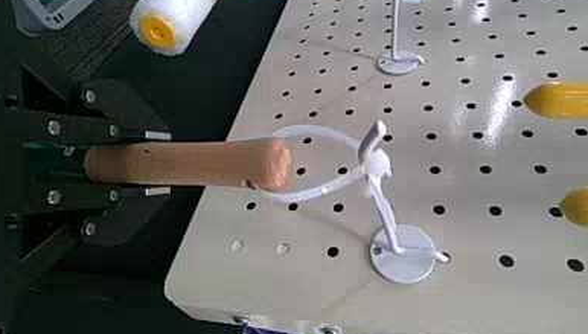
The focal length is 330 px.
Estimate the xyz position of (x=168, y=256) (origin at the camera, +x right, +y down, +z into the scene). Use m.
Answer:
(-0.085, 0.061, 0.227)

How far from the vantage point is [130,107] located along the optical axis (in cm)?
12.2

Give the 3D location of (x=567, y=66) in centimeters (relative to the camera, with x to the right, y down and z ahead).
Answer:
(19.9, -7.4, 23.1)

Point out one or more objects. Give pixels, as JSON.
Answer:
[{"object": "white ring", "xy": [311, 130]}, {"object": "white hook", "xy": [381, 211]}]

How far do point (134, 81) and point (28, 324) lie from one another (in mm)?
272

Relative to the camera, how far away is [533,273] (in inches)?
5.98

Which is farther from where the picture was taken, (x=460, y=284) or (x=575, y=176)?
(x=575, y=176)

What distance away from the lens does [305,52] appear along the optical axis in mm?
326

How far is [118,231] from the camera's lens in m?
0.12

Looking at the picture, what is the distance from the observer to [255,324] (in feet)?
0.60

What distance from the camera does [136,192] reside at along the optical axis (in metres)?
0.12

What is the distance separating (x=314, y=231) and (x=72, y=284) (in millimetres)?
158

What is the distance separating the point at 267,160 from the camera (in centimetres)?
10.3

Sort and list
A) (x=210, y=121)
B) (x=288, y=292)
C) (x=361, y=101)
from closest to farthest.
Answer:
(x=288, y=292) < (x=361, y=101) < (x=210, y=121)

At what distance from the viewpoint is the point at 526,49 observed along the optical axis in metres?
0.25

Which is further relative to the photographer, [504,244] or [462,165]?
[462,165]

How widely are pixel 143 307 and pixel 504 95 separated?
0.29m

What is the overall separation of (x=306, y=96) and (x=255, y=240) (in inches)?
5.32
